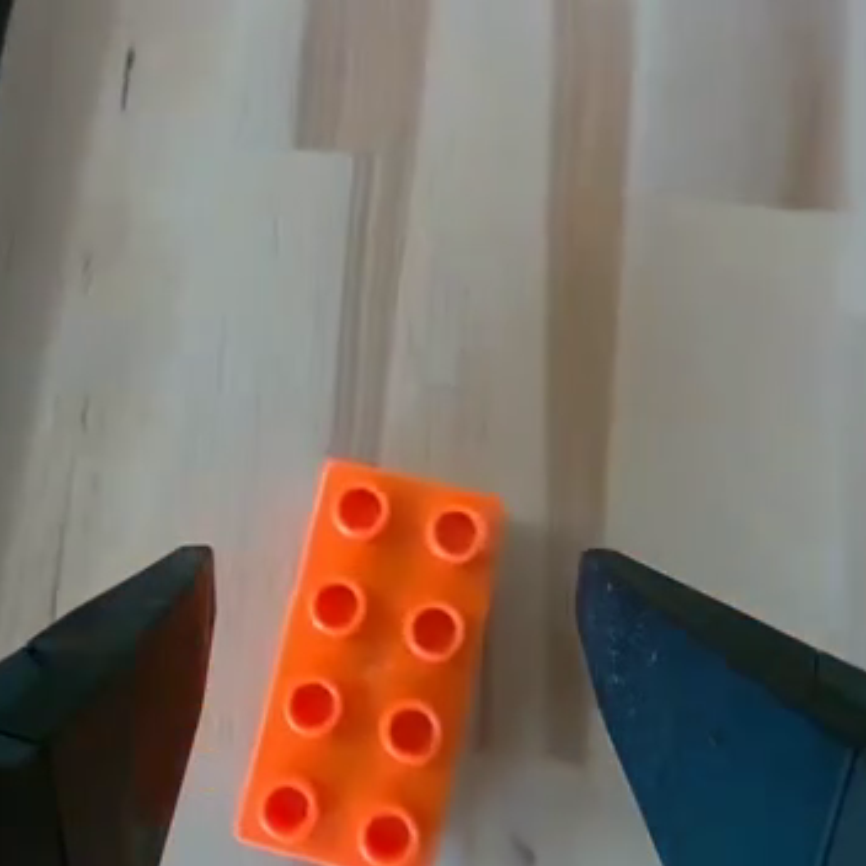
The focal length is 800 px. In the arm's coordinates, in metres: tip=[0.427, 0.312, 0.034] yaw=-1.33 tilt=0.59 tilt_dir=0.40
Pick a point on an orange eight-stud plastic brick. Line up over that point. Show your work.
Orange eight-stud plastic brick: at (370, 665)
Spot straight below the gripper: (413, 595)
Error right in the image ≈ -0.007 m
Error up in the image ≈ -0.011 m
Image right, in the arm's axes = (cos(yaw), sin(yaw)) = (cos(-1.33), sin(-1.33)) = (0.238, -0.971)
Image up, in the arm's axes = (-sin(yaw), cos(yaw)) = (0.971, 0.238)
Move = error right × image right + error up × image up = -0.007 × (0.238, -0.971) + (-0.011) × (0.971, 0.238) = (-0.012, 0.004) m
New position = tip + move = (0.427, 0.312) + (-0.012, 0.004) = (0.415, 0.316) m
Distance to move = √((-0.012)² + 0.004²) = 0.013 m
Lined up already (within 0.02 m)? 0.013 < 0.02, so yes
